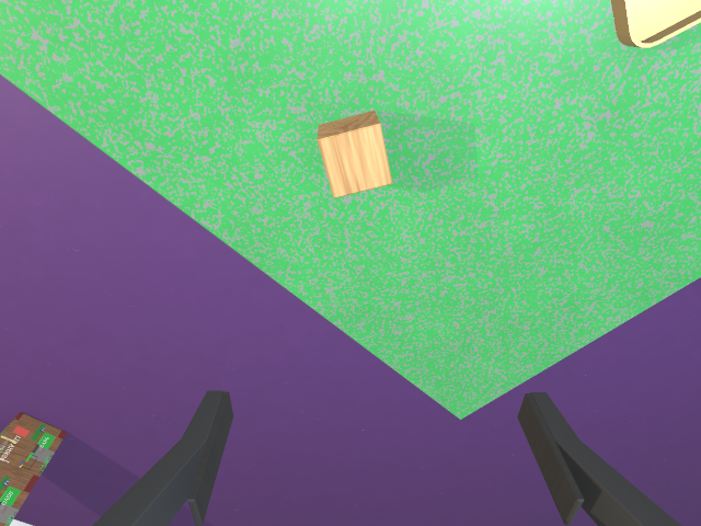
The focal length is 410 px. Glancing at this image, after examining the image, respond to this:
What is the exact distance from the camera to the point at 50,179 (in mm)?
980

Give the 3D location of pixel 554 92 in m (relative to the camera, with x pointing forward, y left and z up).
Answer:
(0.347, -0.175, 0.146)

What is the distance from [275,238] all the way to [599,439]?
180.2 cm

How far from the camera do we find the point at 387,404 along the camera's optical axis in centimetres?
146.9

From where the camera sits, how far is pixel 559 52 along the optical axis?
0.331 metres

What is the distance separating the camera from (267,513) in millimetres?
1814

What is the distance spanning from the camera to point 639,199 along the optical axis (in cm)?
40.5

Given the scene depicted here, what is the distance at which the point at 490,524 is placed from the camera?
196.1 cm

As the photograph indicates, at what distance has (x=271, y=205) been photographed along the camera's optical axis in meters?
0.389

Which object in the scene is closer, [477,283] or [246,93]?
[246,93]

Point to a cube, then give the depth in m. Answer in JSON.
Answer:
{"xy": [354, 153], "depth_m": 0.317}

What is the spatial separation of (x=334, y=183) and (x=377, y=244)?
0.354 ft

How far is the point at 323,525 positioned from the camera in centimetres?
189.2

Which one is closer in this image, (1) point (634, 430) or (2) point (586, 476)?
(2) point (586, 476)

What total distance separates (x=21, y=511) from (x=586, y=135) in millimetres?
2394

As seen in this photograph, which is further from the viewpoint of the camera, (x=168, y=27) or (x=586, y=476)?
(x=168, y=27)

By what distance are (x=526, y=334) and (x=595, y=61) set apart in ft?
0.980

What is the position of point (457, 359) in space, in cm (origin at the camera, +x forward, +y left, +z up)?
(51.0, -13.4, -12.2)
